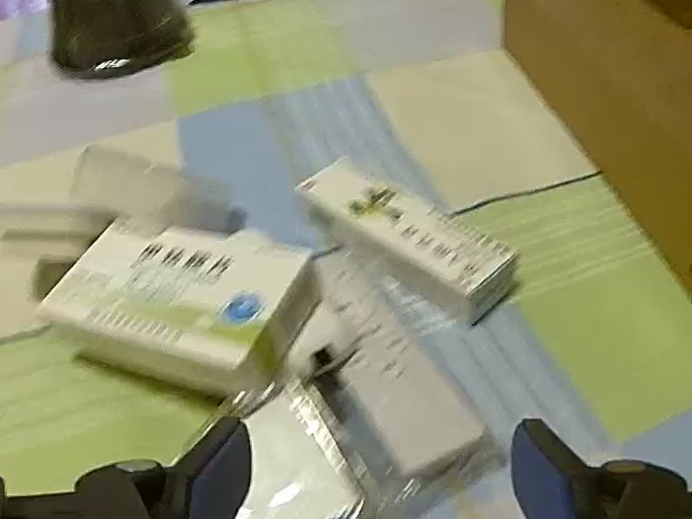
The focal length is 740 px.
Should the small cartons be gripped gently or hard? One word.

Gently

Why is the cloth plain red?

It isn't red; it has green, blue, cream and greyish patches.

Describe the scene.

Several small, mostly white boxes and a clear-wrapped packet lie on a patchwork cloth of green, blue and cream squares. A dark object stands at the top left, and a brown surface like cardboard is at the right edge. Two dark gripper fingers show at the bottom.

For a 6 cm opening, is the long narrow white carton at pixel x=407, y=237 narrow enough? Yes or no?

Yes.

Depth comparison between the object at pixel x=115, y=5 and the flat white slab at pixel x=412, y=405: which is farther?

The object at pixel x=115, y=5.

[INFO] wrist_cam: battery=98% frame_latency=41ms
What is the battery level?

The battery level is 98%.

